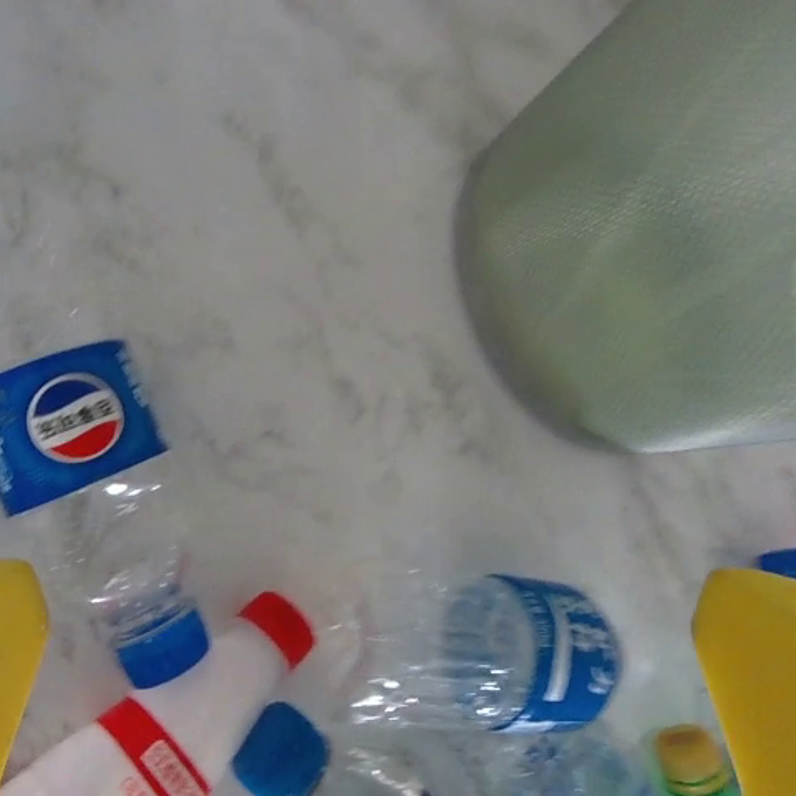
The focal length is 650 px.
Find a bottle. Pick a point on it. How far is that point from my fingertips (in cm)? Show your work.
Where the fingertips would meet: at (369, 597), depth ≈ 9.5 cm
Bottle: at (514, 654), depth ≈ 25.6 cm
Ahead = object depth − fingertip depth = 25.6 − 9.5 = 16.1 cm
Right of the fingertips ≈ 5.9 cm
Down from the fingertips ≈ 7.3 cm
Straight-line distance = √(ahead² + right² + down²) = √(16.1² + 5.9² + 7.3²) = 18.6 cm
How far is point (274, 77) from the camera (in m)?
0.323
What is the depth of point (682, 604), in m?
0.383
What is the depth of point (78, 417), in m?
0.196
